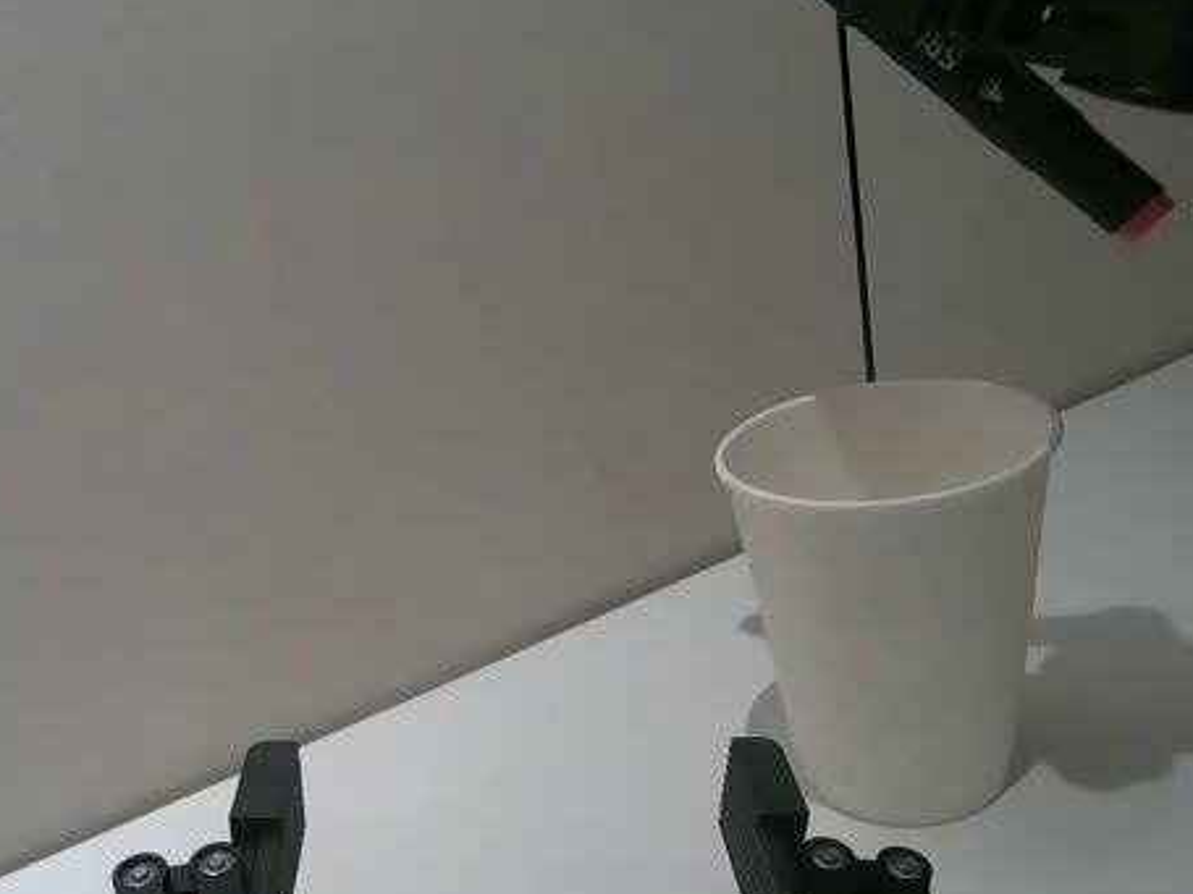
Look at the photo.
[request] Estimate the cup at [919, 714]'s real width, not how big it looks in the image. A rough figure will do. Tell me briefly.
[reply] Side to side, the width of the cup at [919, 714] is about 7 cm.
